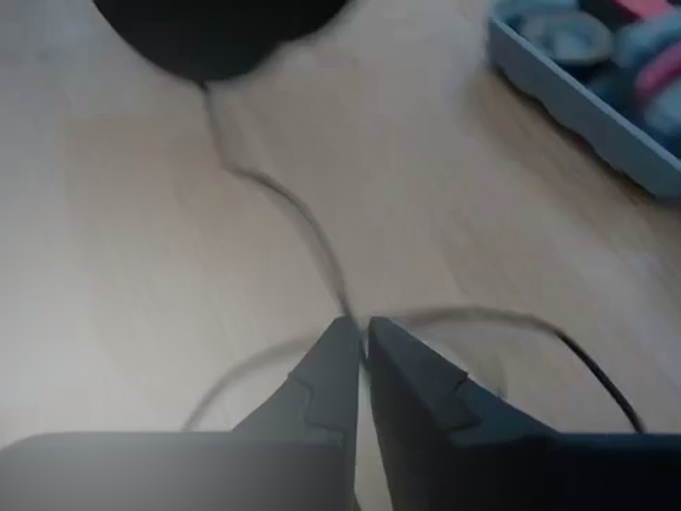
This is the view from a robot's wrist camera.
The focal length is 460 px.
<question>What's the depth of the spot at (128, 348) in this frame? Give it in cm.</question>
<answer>16.0</answer>
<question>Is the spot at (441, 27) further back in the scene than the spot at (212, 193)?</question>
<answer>yes</answer>
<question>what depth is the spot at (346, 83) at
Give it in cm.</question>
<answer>22.7</answer>
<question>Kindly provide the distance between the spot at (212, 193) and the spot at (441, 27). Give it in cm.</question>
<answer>15.5</answer>
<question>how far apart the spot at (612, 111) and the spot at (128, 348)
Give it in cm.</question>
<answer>20.4</answer>
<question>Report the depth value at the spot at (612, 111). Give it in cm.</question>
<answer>18.5</answer>
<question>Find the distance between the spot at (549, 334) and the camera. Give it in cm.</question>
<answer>16.8</answer>
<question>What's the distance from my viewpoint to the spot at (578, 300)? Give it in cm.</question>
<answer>17.4</answer>
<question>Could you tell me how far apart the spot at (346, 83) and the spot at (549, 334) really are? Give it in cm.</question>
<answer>14.6</answer>
